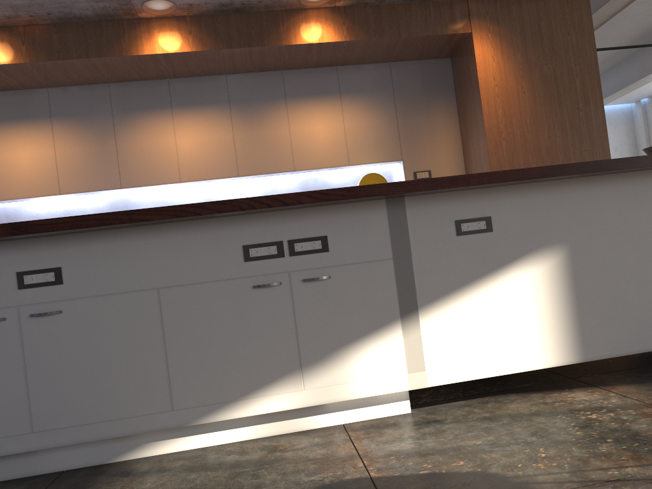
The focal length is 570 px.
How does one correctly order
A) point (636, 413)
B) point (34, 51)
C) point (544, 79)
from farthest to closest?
1. point (544, 79)
2. point (34, 51)
3. point (636, 413)

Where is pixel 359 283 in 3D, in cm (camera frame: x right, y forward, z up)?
(14, 236, -16)

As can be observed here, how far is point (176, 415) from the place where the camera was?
2259mm

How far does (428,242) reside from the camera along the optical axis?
240cm

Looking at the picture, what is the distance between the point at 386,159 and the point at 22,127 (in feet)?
9.99

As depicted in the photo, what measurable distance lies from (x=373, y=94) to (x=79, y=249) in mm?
3485

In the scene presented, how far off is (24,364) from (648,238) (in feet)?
8.67

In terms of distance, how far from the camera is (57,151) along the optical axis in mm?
4849

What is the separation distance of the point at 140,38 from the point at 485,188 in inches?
125

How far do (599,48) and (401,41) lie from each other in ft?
16.5

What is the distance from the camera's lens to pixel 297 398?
7.58ft

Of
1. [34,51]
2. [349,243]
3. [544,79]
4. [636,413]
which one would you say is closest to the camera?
[636,413]

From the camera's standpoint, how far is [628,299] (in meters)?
2.48

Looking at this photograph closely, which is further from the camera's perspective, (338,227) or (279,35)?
(279,35)

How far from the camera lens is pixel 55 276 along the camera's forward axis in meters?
2.24

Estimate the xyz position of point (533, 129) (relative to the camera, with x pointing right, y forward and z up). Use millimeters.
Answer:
(1721, 4708, 949)

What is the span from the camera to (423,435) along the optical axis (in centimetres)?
208

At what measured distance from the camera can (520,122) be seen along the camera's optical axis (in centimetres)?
470

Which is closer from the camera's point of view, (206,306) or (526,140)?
(206,306)

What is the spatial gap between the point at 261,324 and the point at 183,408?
442mm

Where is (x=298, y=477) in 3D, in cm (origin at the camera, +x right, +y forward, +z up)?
(-9, 183, -74)

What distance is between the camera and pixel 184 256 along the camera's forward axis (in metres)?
2.29

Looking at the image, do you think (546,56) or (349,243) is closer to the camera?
(349,243)
